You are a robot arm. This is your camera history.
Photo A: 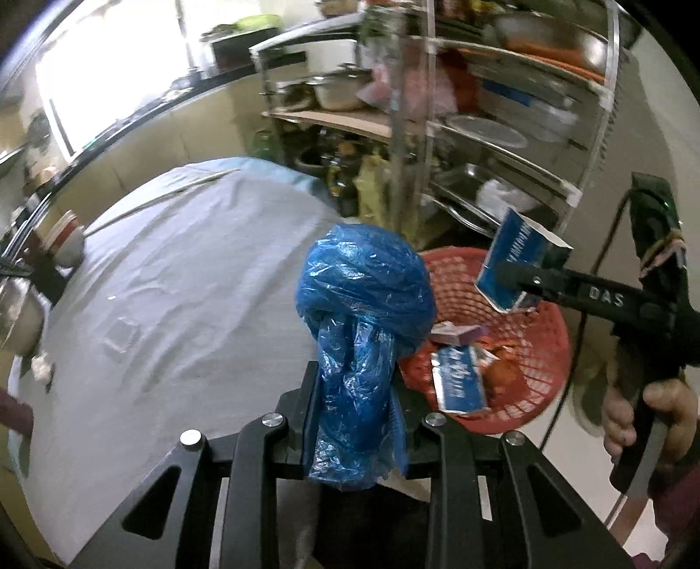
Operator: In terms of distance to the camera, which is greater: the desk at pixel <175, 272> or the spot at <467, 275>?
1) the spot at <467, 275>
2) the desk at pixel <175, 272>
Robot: 1
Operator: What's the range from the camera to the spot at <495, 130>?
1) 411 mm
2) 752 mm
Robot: 1
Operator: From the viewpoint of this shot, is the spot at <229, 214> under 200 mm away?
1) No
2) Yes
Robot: 1
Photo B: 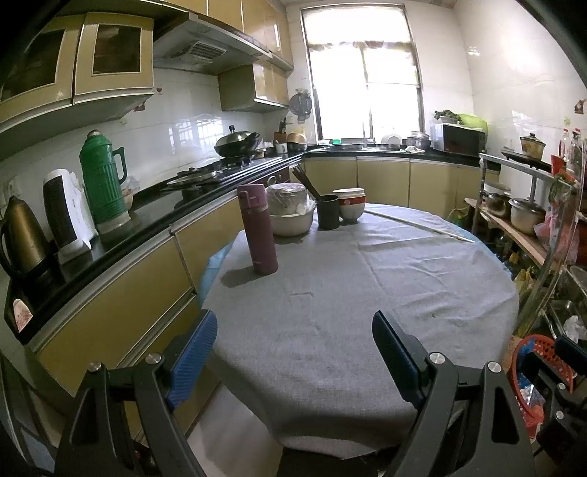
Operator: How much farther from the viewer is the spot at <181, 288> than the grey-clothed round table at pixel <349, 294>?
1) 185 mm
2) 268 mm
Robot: 1
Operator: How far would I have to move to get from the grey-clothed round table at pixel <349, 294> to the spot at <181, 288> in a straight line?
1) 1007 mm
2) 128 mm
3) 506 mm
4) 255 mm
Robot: 3
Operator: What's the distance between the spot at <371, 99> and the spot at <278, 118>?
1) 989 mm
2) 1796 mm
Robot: 1
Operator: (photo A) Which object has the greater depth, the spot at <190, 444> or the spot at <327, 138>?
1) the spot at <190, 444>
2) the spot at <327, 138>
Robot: 2
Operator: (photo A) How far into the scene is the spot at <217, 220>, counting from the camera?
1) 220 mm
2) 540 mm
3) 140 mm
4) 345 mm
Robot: 4
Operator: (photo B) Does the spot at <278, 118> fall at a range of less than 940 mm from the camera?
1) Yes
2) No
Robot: 2
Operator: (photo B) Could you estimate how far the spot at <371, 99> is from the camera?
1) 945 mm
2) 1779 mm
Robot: 2
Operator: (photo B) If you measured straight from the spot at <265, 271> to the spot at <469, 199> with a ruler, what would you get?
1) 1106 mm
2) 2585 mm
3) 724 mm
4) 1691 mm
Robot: 4
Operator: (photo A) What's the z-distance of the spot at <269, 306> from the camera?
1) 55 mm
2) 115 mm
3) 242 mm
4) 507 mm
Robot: 3
